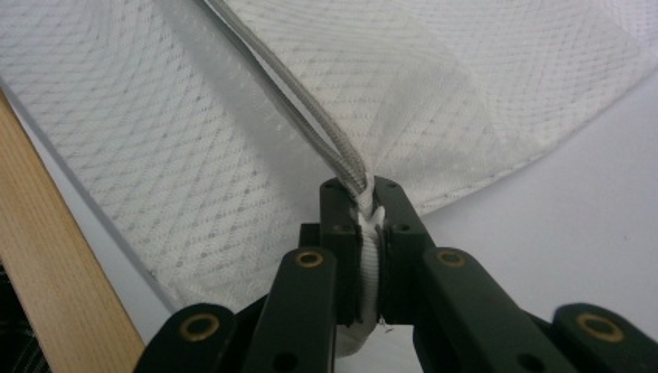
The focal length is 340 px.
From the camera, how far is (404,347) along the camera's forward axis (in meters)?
0.119

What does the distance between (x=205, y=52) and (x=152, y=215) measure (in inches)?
3.45

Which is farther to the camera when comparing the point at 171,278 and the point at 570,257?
the point at 570,257

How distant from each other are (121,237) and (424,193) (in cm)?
11.1

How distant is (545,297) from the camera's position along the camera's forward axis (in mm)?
138

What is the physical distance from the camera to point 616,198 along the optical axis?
0.522ft

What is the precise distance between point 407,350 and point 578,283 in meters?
0.083

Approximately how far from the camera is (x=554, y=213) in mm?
153

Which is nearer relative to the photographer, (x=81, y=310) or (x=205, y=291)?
(x=205, y=291)

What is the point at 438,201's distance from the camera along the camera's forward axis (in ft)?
0.441

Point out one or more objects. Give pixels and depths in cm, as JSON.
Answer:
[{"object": "desk", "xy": [55, 297], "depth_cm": 13.0}]

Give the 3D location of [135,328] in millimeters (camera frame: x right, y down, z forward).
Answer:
(-73, 54, 127)

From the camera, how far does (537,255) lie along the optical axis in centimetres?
14.5

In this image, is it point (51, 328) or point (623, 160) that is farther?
point (623, 160)

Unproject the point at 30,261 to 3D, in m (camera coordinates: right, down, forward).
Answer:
(-0.119, 0.030, 0.134)

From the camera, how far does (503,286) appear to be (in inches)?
5.48

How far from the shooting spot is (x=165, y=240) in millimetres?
112

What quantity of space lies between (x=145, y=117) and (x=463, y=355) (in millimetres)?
147
